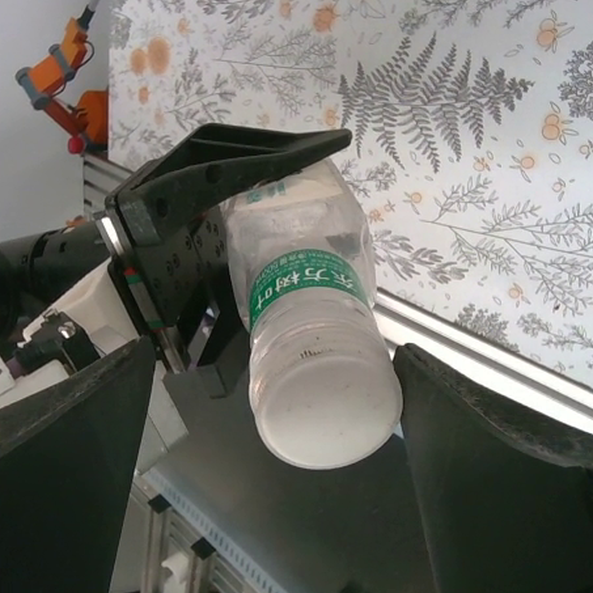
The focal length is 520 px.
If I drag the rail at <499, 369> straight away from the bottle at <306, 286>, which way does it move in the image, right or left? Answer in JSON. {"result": "right"}
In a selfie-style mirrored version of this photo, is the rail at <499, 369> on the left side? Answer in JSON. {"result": "yes"}
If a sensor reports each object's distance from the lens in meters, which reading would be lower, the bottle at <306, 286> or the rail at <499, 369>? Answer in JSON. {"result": "the bottle"}
